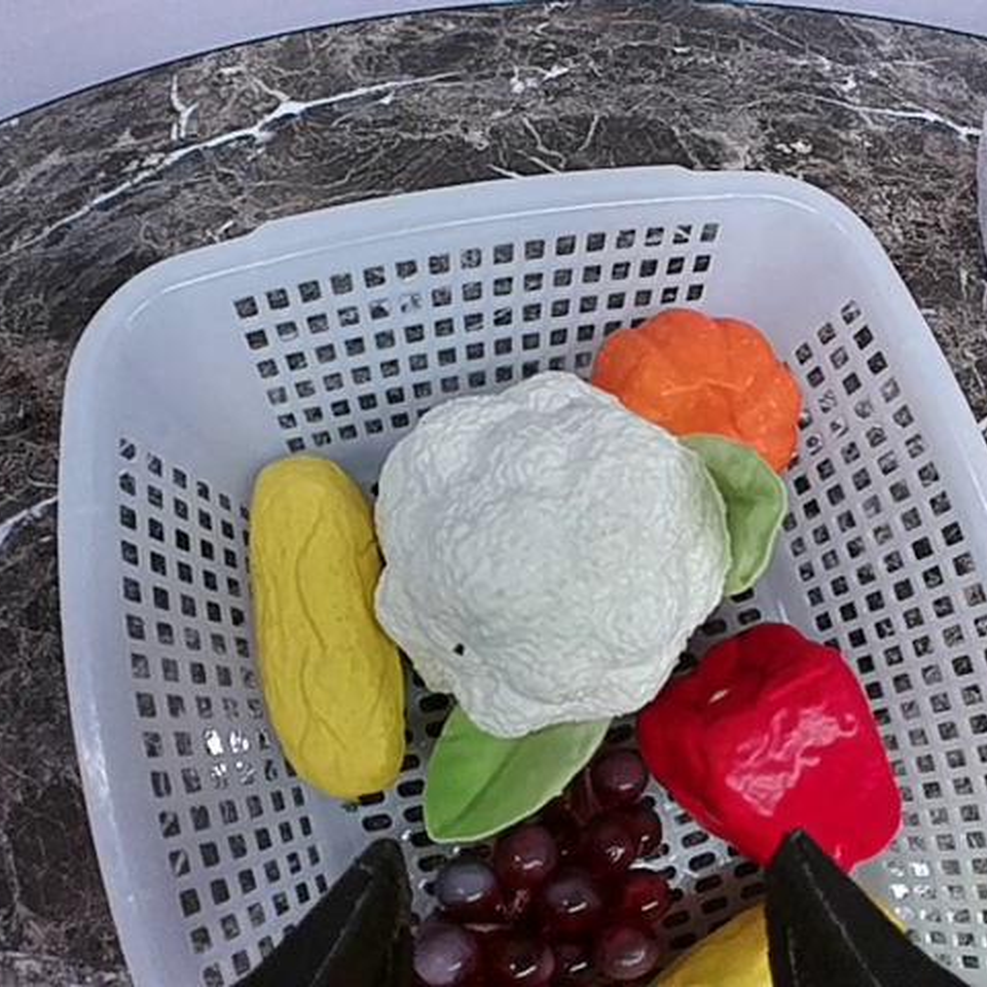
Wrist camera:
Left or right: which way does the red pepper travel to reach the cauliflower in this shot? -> Left.
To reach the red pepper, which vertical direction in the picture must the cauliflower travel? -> Down.
